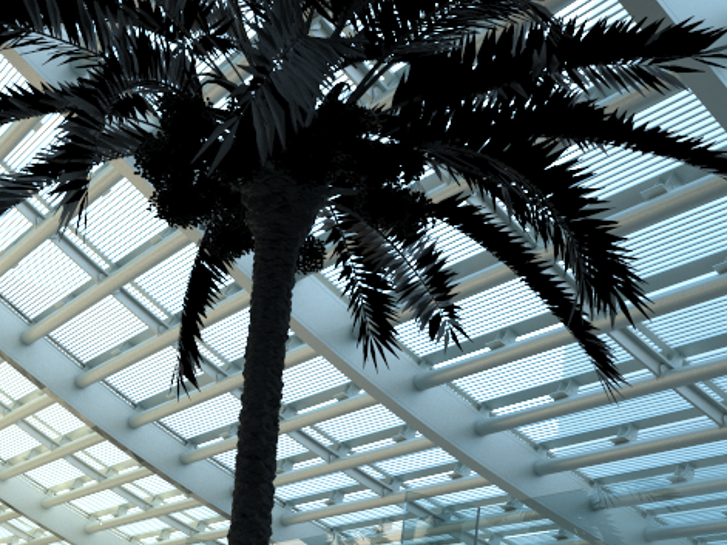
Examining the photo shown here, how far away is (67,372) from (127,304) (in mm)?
2945

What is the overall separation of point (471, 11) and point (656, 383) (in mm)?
6784

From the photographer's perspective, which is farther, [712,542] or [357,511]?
[357,511]

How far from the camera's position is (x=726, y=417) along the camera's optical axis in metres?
13.6

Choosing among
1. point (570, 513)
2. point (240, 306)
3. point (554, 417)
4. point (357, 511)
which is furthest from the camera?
point (357, 511)

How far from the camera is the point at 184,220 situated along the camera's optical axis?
823cm

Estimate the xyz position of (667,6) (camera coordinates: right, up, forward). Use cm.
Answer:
(195, 163, 948)

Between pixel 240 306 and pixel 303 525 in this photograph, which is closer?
pixel 240 306

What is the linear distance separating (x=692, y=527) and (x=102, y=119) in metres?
3.36

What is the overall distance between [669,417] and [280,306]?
767 cm

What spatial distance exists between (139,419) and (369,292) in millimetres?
10126

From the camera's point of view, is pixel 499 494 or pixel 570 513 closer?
pixel 570 513

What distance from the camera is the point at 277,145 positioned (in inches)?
294

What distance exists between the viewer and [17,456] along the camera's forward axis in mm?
24450

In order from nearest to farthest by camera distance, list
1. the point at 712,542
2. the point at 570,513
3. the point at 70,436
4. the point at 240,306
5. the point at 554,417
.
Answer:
the point at 712,542
the point at 570,513
the point at 554,417
the point at 240,306
the point at 70,436

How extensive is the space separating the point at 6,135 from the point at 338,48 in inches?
374

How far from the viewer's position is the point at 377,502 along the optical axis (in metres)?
18.6

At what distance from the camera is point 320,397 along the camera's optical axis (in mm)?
17361

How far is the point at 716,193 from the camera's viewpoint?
10.9 metres

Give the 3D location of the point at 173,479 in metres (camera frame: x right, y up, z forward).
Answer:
(-2.83, -2.99, 19.99)

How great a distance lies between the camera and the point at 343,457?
17887 millimetres

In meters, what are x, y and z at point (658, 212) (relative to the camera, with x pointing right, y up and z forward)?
(2.35, 0.45, 11.30)

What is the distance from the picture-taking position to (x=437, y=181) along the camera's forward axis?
42.5 feet
